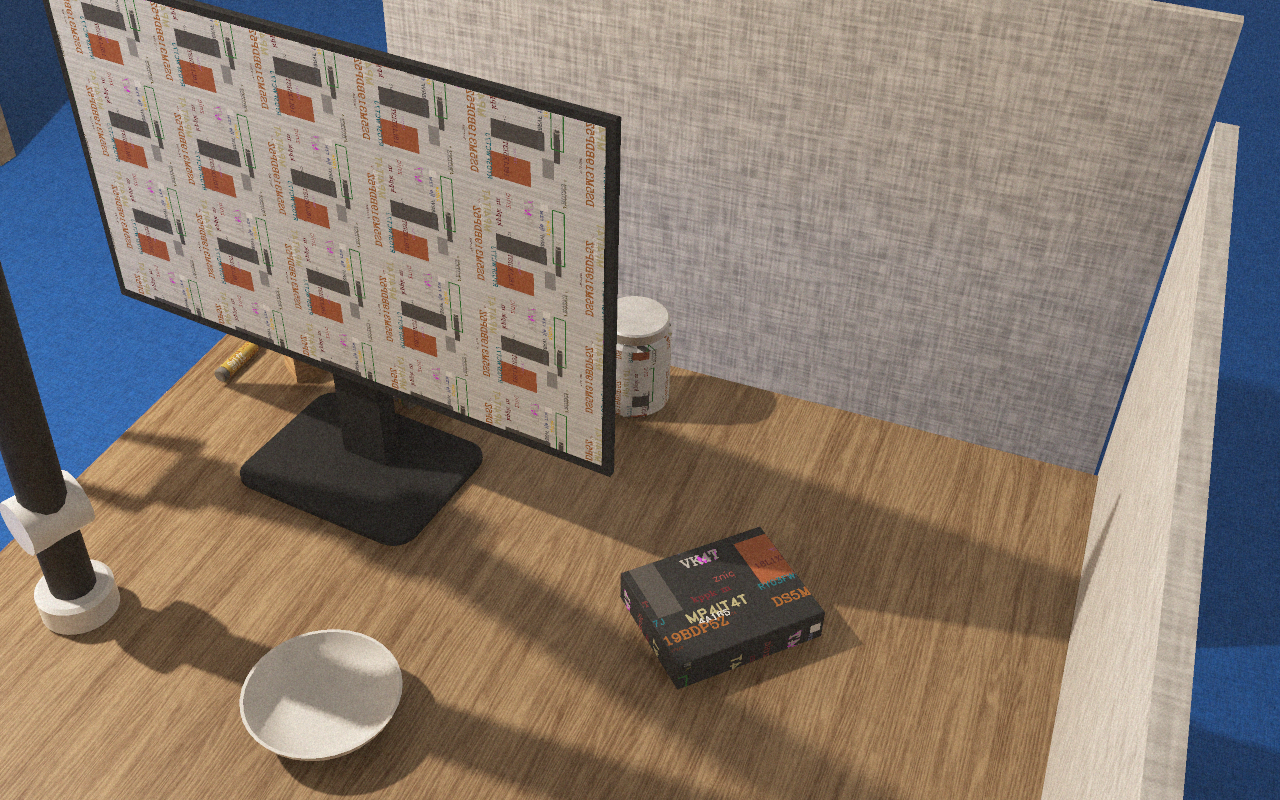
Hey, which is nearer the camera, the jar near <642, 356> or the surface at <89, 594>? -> the surface at <89, 594>
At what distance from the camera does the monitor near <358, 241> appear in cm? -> 125 centimetres
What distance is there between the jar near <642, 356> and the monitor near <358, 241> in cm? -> 36 centimetres
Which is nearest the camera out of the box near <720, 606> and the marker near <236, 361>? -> the box
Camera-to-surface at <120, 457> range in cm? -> 146 centimetres
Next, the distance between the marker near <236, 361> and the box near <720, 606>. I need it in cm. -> 67 centimetres
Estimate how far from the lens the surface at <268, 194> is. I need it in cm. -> 127 centimetres
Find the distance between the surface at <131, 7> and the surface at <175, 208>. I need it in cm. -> 21 centimetres
